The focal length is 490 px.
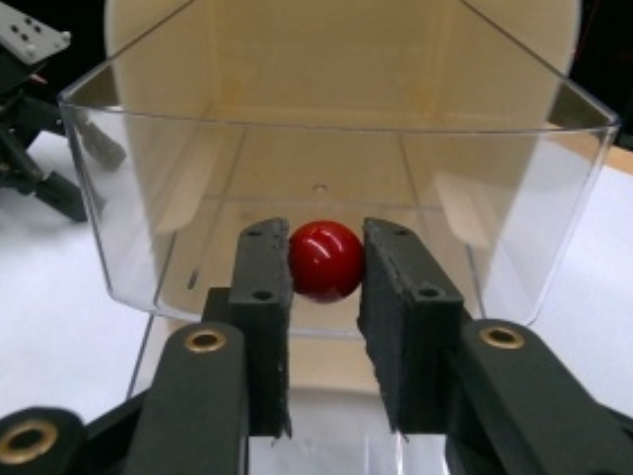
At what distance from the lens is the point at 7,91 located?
1.021 ft

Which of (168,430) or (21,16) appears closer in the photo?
(168,430)

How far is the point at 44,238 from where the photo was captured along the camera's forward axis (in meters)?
0.326

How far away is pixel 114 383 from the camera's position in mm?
241

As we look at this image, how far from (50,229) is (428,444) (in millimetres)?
279

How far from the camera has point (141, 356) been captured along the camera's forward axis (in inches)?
10.04

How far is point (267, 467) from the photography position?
0.705 feet

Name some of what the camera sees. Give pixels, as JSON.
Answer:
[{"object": "clear drawer", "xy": [335, 145]}]

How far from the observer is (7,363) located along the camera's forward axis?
0.245m

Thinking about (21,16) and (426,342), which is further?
(21,16)

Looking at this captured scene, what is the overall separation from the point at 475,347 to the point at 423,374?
1.2cm

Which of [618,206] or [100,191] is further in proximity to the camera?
[618,206]

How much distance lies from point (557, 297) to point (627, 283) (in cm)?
5.3

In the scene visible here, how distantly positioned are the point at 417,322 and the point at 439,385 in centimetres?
1.2

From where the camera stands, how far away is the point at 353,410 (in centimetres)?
24.0

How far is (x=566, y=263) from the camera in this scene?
34.0cm

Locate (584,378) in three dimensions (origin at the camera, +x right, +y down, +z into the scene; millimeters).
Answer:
(139, 73, 267)

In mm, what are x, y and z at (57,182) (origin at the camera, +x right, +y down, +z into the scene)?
(-182, -39, 330)
